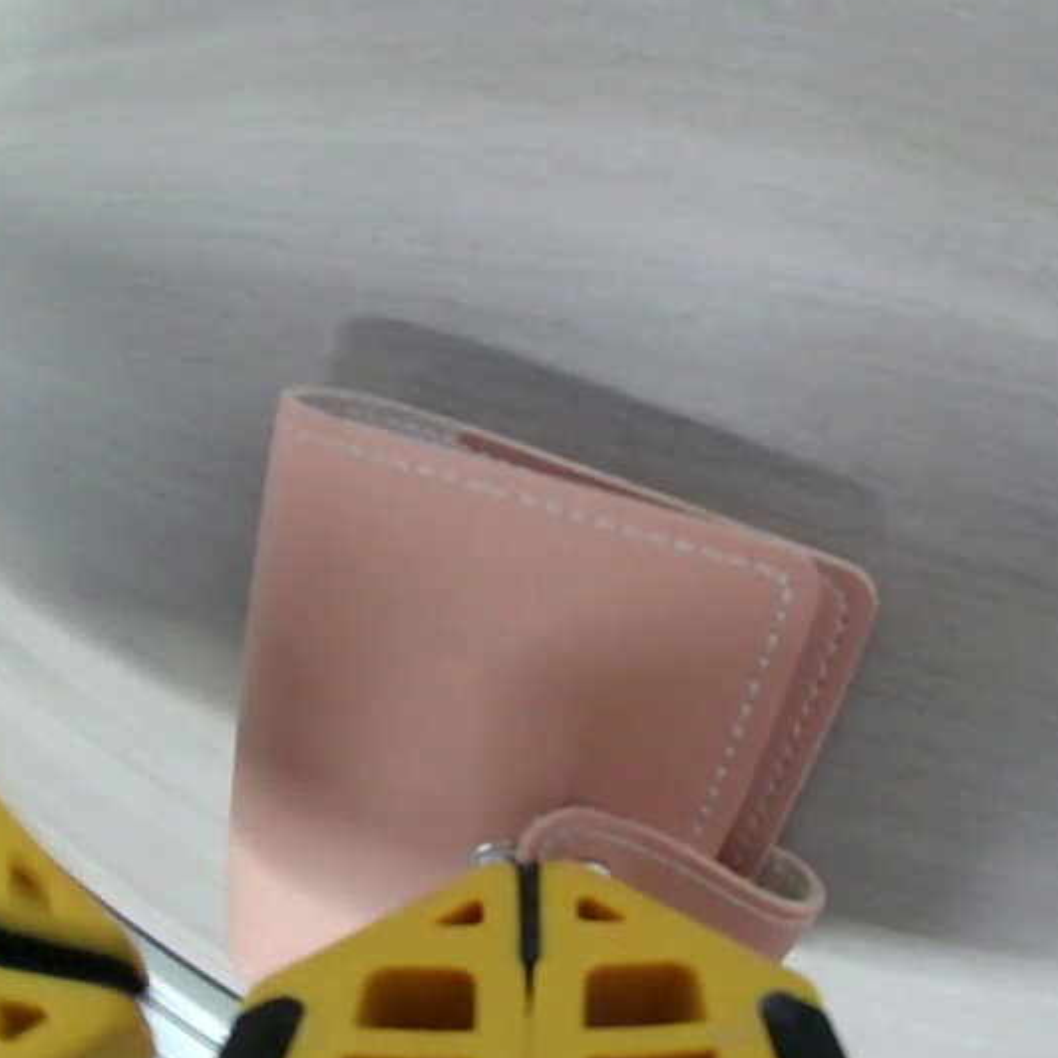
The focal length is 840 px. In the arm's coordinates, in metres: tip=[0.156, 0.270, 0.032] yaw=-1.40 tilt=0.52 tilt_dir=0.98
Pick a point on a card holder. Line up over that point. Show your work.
Card holder: at (488, 669)
Where the gripper would land: (627, 812)
Offset right in the picture: about -0.013 m
Offset up in the picture: about 0.027 m
Picture right, in the arm's axes = (cos(yaw), sin(yaw)) = (cos(-1.40), sin(-1.40)) = (0.170, -0.985)
Picture up, in the arm's axes = (-sin(yaw), cos(yaw)) = (0.985, 0.170)
Move = offset right * picture right + offset up * picture up = -0.013 * (0.170, -0.985) + 0.027 * (0.985, 0.170) = (0.024, 0.017) m
Target = tip + move = (0.156, 0.270) + (0.024, 0.017) = (0.180, 0.287) m
Distance to move = sqrt(0.024^2 + 0.017^2) = 0.029 m
Already lined up (within 0.02 m)? 0.029 >= 0.02, so no
